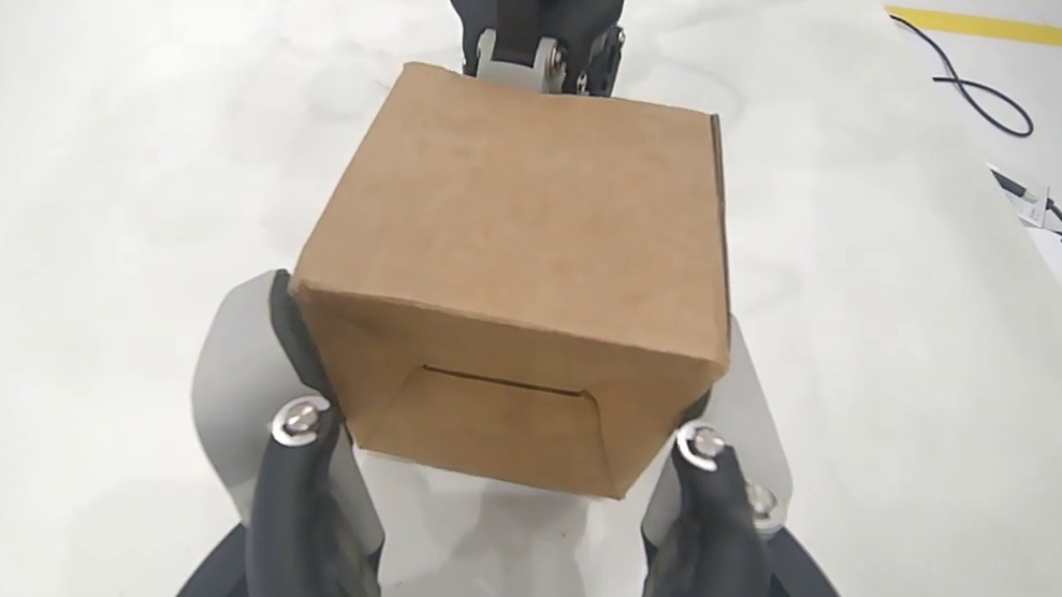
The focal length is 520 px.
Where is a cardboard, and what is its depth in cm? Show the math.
Position in the image: (510, 289)
Edges: (306, 245), (729, 318)
Size in pixels = √((729 - 306)² + (318 - 245)²) = 429 px
True size ≈ 8.0 cm
Distance from the camera = focal length × true size / size in pixels = 520 × 8.0 / 429 = 9.7 cm
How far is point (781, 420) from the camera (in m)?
0.174
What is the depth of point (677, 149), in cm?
11.7
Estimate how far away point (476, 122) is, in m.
0.119
